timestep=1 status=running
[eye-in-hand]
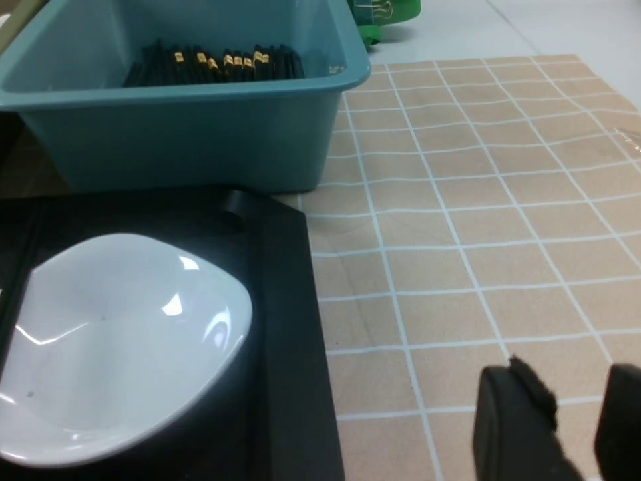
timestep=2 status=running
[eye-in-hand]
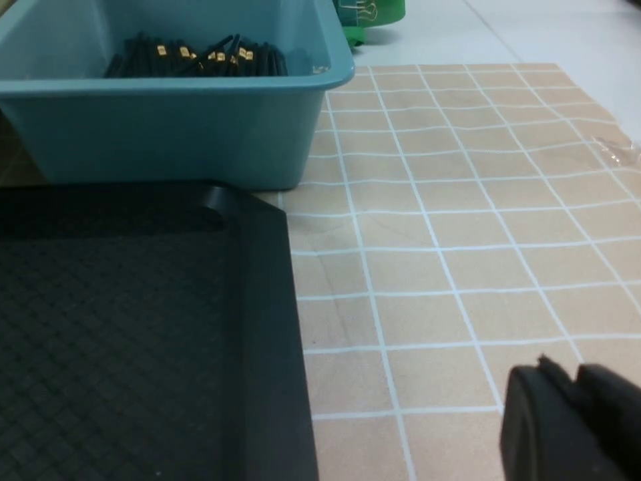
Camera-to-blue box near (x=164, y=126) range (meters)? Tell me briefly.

Close to 0.376 metres.

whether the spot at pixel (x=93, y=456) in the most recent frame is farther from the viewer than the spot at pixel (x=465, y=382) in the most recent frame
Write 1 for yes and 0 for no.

0

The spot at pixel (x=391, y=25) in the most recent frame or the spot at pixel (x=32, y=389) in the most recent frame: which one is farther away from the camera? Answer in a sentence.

My answer is the spot at pixel (x=391, y=25) in the most recent frame.

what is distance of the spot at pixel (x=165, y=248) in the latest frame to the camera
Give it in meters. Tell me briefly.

I'd say 0.376 metres.

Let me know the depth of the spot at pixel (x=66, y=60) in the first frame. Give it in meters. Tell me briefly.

It's roughly 0.458 metres from the lens.

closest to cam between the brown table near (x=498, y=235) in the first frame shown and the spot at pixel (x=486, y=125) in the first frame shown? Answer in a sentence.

The brown table near (x=498, y=235) in the first frame shown is nearer the lens.

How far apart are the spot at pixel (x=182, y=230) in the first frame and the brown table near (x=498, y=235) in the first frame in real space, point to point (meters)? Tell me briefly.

My estimate is 0.206 metres.

